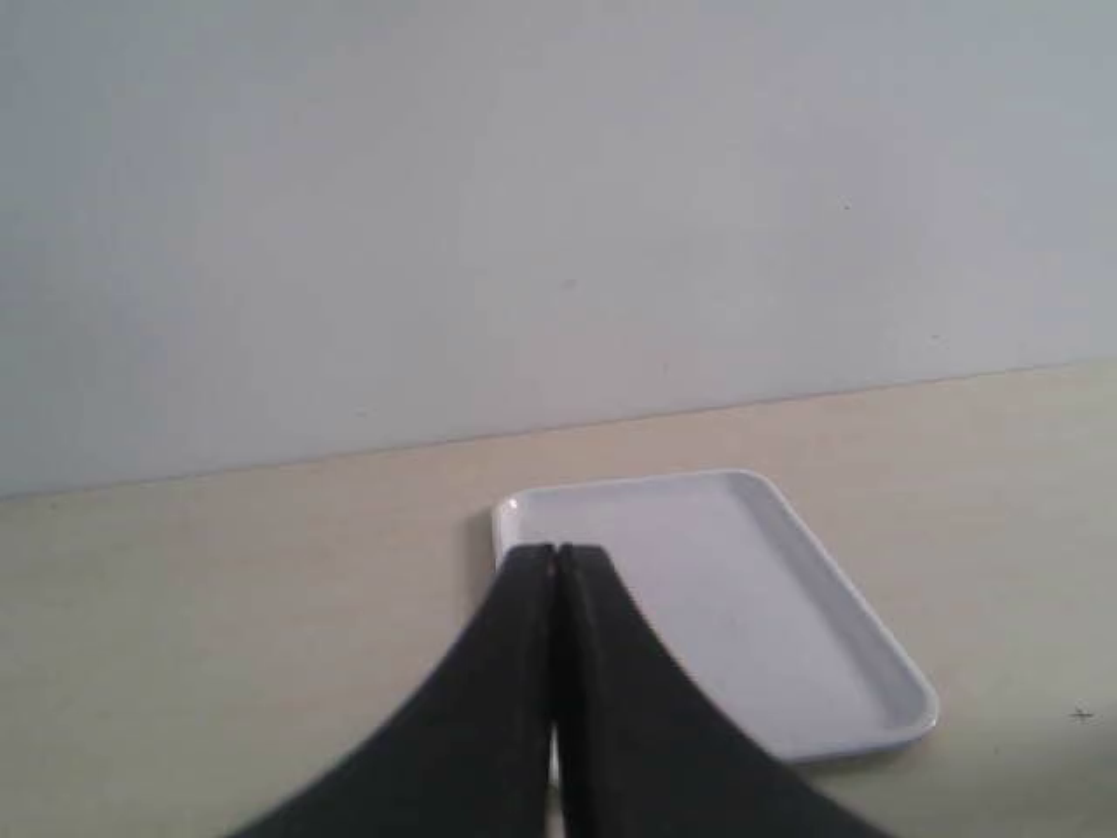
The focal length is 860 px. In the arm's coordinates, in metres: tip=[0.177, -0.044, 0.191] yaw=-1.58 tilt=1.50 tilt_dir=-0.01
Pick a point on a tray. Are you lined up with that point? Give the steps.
Tray: at (751, 603)
Spot straight below the gripper: below the image
Offset right in the image ≈ 0.095 m
Offset up in the image ≈ 0.299 m
Image right, in the arm's axes = (cos(yaw), sin(yaw)) = (cos(-1.58), sin(-1.58)) = (-0.009, -1.000)
Image up, in the arm's axes = (-sin(yaw), cos(yaw)) = (1.000, -0.009)
Move = offset right · image right + offset up · image up = 0.095 · (-0.009, -1.000) + 0.299 · (1.000, -0.009) = (0.298, -0.098) m
Goal = tip + move = (0.177, -0.044) + (0.298, -0.098) = (0.475, -0.142) m
Distance to move = √(0.298² + (-0.098)²) = 0.314 m
Lined up (within 0.02 m)? 0.314 ≥ 0.02, so no
